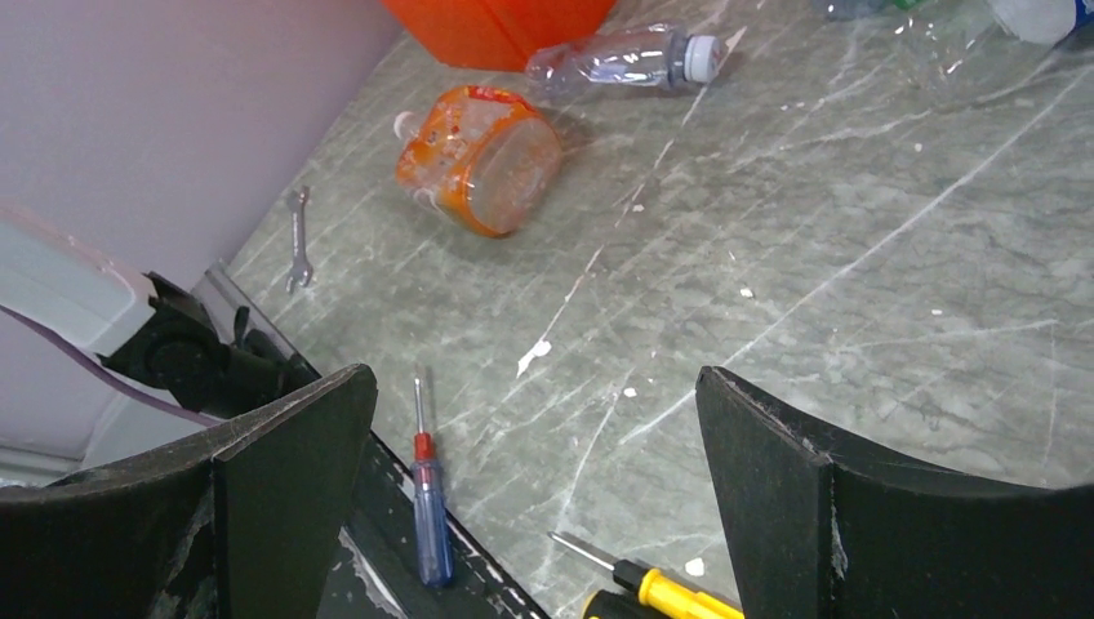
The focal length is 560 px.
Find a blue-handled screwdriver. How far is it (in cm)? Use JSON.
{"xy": [431, 516], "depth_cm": 37.0}
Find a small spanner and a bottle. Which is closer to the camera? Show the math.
Small spanner: at (298, 199), depth ≈ 69.0 cm
Bottle: at (480, 157), depth ≈ 42.2 cm
Compare the depths: 42.2 < 69.0
Answer: bottle
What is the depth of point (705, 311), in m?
0.352
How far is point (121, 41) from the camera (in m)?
0.579
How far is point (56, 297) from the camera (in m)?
0.374
